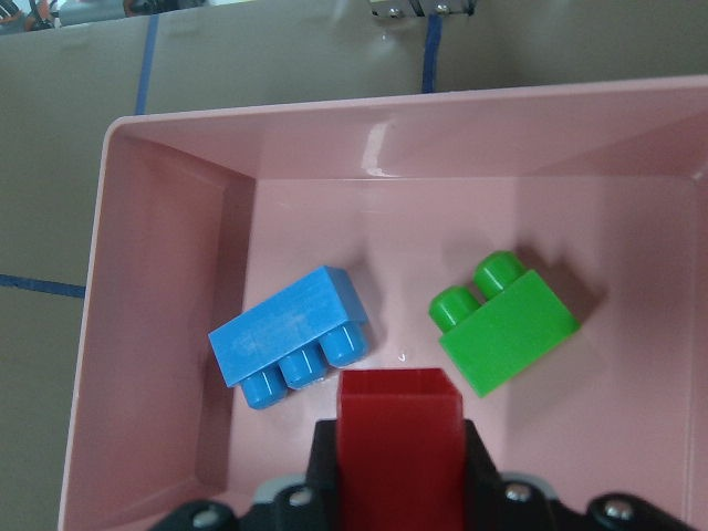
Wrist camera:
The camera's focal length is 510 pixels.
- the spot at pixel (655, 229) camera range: 28 centimeters
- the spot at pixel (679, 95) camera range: 19 centimeters
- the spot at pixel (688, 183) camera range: 27 centimeters
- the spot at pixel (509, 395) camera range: 30 centimeters
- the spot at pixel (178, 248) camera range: 34 centimeters
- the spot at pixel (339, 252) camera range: 34 centimeters
